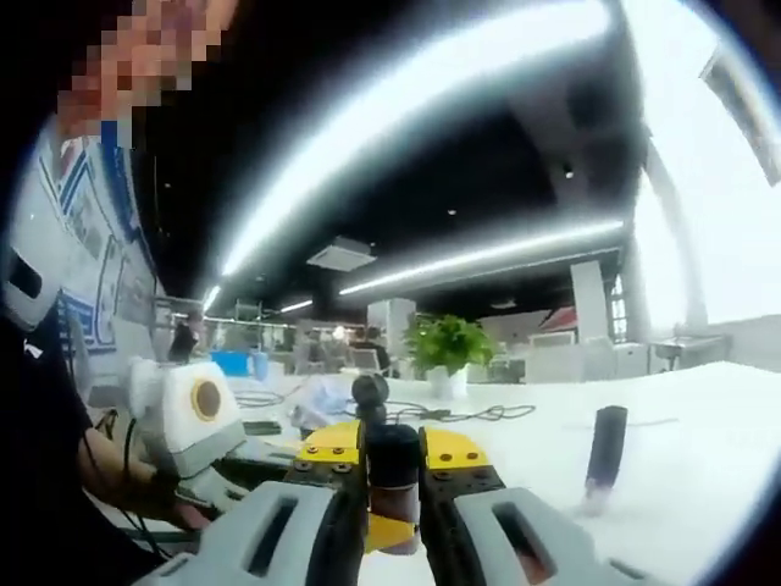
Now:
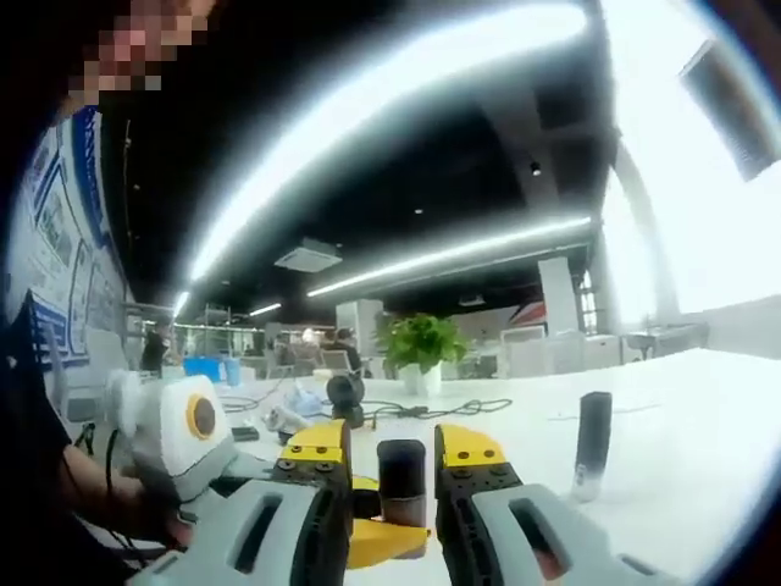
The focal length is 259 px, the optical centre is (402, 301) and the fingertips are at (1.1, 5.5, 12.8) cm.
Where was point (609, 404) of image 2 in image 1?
[624, 419]
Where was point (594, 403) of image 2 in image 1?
[609, 417]
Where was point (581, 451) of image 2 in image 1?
[592, 465]
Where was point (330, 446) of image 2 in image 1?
[346, 447]
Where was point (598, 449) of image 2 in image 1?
[609, 464]
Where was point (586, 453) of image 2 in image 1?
[597, 467]
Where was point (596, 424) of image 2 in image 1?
[609, 438]
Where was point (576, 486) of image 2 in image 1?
[585, 500]
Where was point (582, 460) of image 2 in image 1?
[593, 474]
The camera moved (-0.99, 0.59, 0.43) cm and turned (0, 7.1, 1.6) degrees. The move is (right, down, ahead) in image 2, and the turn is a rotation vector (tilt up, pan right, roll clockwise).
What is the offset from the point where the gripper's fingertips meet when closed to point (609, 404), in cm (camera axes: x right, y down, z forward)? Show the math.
Same point in image 1: (624, 419)
Lens distortion: too large to triangulate
Depth ~ 18.3 cm
Right of the camera ~ 21.0 cm
Down from the camera ~ 10.5 cm
Offset = (right, down, depth) - fingertips = (21.0, 10.5, 18.3) - (1.1, 5.5, 12.8) = (19.9, 5.0, 5.5) cm
Would the fingertips close on that exact spot? no
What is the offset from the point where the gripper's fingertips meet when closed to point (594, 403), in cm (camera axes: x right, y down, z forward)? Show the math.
Same point in image 1: (609, 417)
Lens distortion: too large to triangulate
Depth ~ 18.8 cm
Right of the camera ~ 19.0 cm
Down from the camera ~ 10.1 cm
Offset = (right, down, depth) - fingertips = (19.0, 10.1, 18.8) - (1.1, 5.5, 12.8) = (17.9, 4.6, 6.0) cm
Would the fingertips close on that exact spot? no
